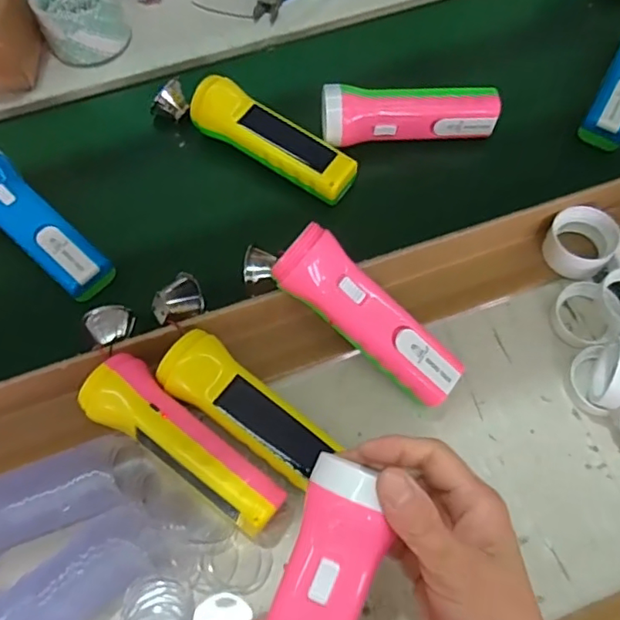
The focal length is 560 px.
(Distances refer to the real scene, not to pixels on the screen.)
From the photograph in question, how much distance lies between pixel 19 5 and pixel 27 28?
2.0cm

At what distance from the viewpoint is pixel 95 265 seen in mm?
464

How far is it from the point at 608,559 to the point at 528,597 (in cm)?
17.9

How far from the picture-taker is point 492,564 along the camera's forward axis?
0.783ft

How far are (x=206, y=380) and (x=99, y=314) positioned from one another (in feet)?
0.344

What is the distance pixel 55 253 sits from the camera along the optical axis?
467 mm

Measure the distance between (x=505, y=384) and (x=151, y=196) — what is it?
1.201 ft

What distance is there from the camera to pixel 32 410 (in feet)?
1.345

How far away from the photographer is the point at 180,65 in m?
0.604

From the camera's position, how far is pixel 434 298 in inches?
18.62

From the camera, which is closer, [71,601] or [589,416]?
[71,601]

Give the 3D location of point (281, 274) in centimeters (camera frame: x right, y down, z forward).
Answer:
(-1.9, -2.3, 38.2)

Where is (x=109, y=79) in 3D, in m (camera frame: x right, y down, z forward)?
(-0.206, -0.236, 0.607)

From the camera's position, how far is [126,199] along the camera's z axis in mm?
545

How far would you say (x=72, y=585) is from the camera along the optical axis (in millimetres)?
351

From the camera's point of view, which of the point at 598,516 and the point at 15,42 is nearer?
the point at 598,516

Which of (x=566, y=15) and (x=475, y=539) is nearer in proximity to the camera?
(x=475, y=539)

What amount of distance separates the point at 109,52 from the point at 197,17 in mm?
105

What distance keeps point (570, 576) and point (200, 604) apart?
259mm

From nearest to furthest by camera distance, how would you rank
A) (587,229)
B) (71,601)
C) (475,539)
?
(475,539)
(71,601)
(587,229)

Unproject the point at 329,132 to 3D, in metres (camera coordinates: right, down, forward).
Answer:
(0.019, -0.159, 0.519)

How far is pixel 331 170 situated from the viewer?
49.8cm

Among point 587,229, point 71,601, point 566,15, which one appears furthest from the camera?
point 566,15
